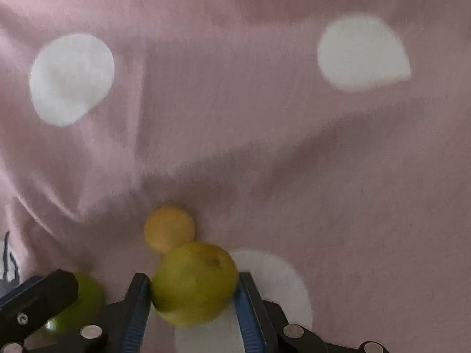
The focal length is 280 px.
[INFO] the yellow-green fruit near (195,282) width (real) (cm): 3.1
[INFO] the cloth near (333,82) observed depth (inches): 4.6
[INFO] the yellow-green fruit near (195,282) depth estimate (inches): 4.0
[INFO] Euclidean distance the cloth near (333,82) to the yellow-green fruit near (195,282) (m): 0.118
